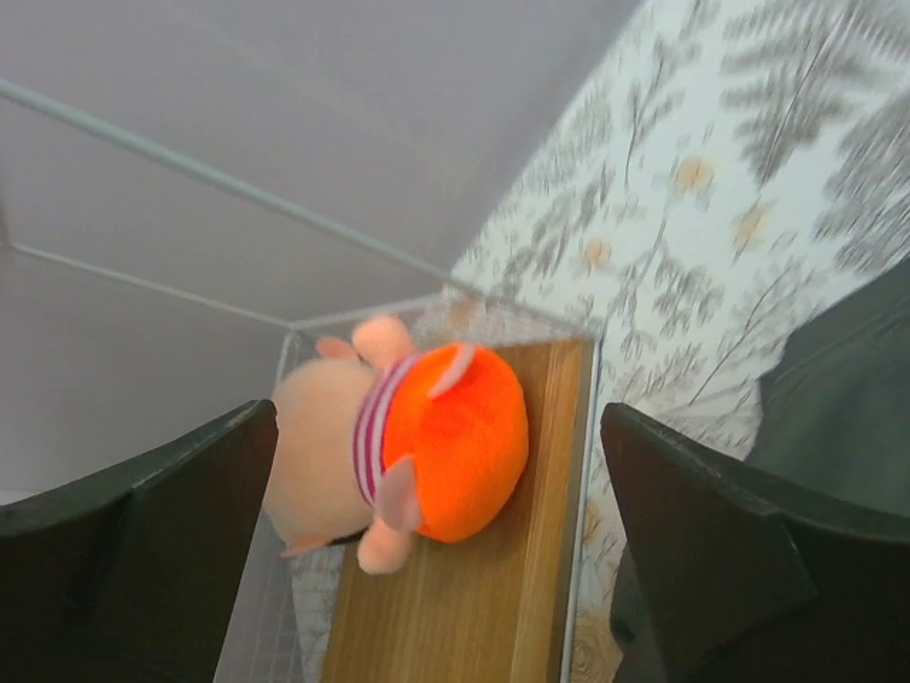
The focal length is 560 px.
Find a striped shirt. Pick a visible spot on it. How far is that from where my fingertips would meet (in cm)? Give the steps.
Where the fingertips would meet: at (438, 414), depth ~ 14.9 cm
Striped shirt: at (377, 401), depth ~ 25.6 cm
Forward = object depth - fingertip depth = 25.6 - 14.9 = 10.7 cm
Right of the fingertips ~ -2.9 cm
Down from the fingertips ~ 0.7 cm
Straight-line distance = sqrt(forward**2 + right**2 + down**2) = sqrt(10.7**2 + (-2.9)**2 + 0.7**2) = 11.1 cm
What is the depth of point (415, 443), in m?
0.23
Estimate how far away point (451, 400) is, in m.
0.23
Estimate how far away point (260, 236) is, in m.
0.36
